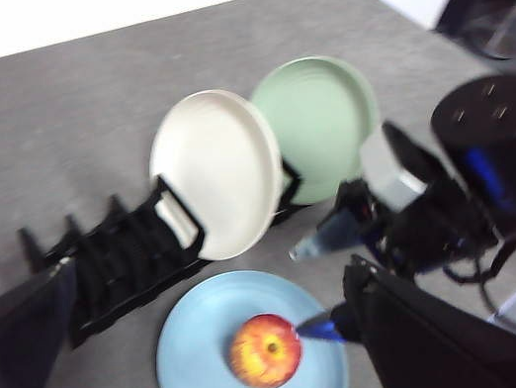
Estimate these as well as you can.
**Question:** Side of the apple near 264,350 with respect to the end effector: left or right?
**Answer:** right

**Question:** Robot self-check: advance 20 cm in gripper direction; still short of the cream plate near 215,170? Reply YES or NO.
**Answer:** YES

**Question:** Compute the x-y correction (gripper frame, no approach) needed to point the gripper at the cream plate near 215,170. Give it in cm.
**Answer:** right: 0.4 cm / down: 11.5 cm

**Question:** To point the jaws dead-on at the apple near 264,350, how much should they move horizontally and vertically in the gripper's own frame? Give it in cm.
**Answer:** right: 5.3 cm / down: 24.8 cm

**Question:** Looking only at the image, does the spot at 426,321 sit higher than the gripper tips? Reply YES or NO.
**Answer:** NO

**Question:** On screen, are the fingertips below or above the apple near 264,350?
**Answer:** above

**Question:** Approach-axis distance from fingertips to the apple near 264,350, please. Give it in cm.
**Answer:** 25.1 cm

